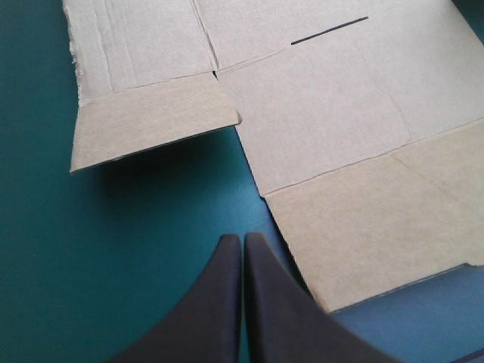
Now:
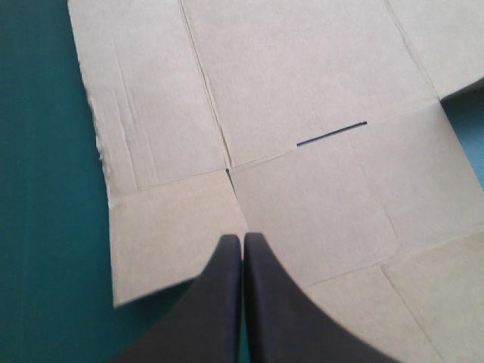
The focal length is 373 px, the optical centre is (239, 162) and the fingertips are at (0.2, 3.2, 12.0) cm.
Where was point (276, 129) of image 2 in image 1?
[268, 31]
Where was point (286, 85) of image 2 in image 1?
out of view
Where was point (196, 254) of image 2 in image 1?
[173, 126]
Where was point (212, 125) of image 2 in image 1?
[198, 30]
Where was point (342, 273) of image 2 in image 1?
[345, 165]
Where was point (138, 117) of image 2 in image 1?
[116, 23]
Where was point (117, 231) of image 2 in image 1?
[85, 120]
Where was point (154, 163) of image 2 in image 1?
[132, 66]
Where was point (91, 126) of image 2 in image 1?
[65, 32]
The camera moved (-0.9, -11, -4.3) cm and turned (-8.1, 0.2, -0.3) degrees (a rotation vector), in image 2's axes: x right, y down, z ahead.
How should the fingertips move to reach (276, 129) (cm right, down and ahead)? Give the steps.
Same point in image 1: (268, 31)
Lens distortion: small
Without the rotation = (268, 31) rotated by (8.1, -0.2, 0.3) degrees = (269, -32)
Parallax in y = -32 - 129 = -161 px
Pixels from centre = -32 - 162 = -194 px
Depth = (focal length · move down - pixels from centre · move ahead) / parallax = (373 · (-11) - (-194) · (-4.3)) / (-161) = (-4103 - 834.2) / (-161) = -4937.2 / (-161) = 30.7 cm
Right of the camera = (x - centre x) · depth / focal length = (276 - 239) · 30.7 / 373 = 3.0 cm
Down from the camera = (y - centre y) · depth / focal length = (129 - 162) · 30.7 / 373 = -2.7 cm
From the fingertips = (right, down, depth) - fingertips = (3.0, -2.7, 30.7) - (0.2, 3.2, 12.0) = (2.8, -5.9, 18.7) cm
Would the fingertips close on that exact spot? no
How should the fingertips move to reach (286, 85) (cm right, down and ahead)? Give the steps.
Same point in image 1: out of view, so can't triangulate
Estimated depth ≈ 31.5 cm
Right of the camera = (x - centre x) · depth / focal length = (286 - 239) · 31.5 / 373 = 4.0 cm
Down from the camera = (y - centre y) · depth / focal length = (85 - 162) · 31.5 / 373 = -6.5 cm
From the fingertips = (right, down, depth) - fingertips = (4.0, -6.5, 31.5) - (0.2, 3.2, 12.0) = (3.8, -9.7, 19.5) cm
Would the fingertips close on that exact spot? no
